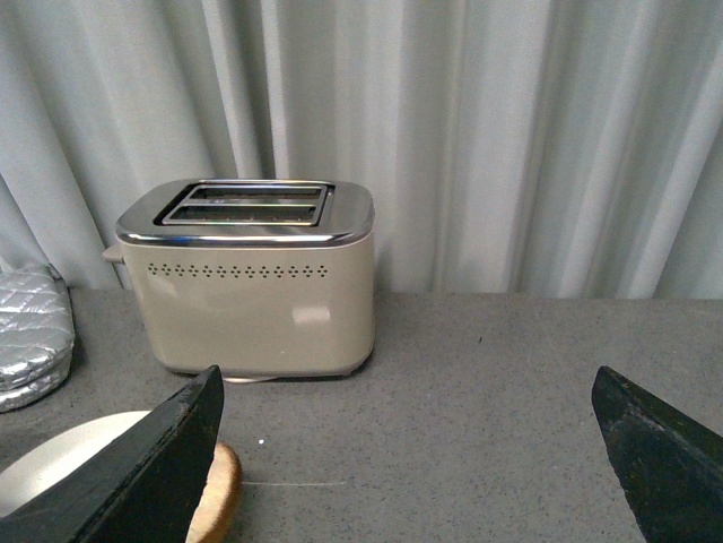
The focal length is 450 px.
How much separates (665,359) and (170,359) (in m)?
0.564

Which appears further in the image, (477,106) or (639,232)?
(639,232)

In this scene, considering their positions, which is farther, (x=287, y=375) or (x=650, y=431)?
(x=287, y=375)

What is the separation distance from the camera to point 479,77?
53.1 centimetres

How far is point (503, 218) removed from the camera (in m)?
0.594

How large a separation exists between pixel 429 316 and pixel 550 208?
224 millimetres

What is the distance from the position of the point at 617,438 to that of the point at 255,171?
557 mm

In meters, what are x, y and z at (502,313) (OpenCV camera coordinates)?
(0.189, 0.050, 0.606)

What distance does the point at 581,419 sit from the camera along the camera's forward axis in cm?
44.6

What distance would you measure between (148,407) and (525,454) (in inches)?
14.91

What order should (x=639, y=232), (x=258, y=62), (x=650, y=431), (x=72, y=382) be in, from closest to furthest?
(x=650, y=431)
(x=72, y=382)
(x=258, y=62)
(x=639, y=232)

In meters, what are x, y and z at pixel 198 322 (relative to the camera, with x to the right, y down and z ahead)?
(-0.164, 0.046, 0.449)

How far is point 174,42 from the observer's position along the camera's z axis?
1.682 ft

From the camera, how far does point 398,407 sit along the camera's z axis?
1.513 feet

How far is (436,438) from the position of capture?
42.9cm

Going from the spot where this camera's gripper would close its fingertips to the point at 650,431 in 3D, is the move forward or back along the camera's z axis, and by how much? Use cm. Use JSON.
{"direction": "back", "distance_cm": 1.9}

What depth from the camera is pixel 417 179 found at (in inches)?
23.27

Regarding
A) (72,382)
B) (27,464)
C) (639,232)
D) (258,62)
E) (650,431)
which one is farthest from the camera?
(639,232)

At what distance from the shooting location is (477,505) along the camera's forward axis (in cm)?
37.0

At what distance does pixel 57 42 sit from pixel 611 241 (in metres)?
0.757

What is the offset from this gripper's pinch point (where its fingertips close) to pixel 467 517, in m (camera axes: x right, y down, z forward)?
(0.077, 0.172, 0.260)

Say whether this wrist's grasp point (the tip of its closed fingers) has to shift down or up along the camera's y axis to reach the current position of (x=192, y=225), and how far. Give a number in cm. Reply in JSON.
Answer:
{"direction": "up", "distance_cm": 7.0}

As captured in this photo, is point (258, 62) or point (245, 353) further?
point (258, 62)

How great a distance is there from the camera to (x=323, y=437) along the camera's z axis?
43.2 centimetres

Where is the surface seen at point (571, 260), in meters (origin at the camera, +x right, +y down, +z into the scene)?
(0.291, -0.023, 0.625)

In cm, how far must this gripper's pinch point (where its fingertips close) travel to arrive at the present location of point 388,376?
41.2

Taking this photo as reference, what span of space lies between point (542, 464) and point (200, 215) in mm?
396
